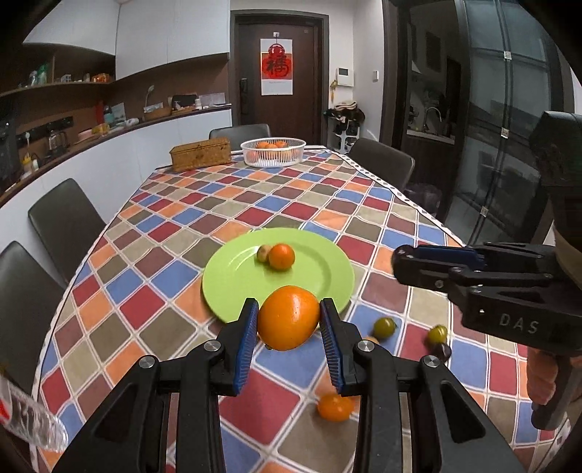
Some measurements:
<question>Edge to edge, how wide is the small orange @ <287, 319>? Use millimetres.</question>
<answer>31 millimetres.</answer>
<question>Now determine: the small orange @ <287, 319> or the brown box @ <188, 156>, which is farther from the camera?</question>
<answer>The brown box.</answer>
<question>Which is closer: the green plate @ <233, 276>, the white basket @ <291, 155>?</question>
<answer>The green plate.</answer>
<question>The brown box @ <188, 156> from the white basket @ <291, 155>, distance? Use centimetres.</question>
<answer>41.6 centimetres.</answer>
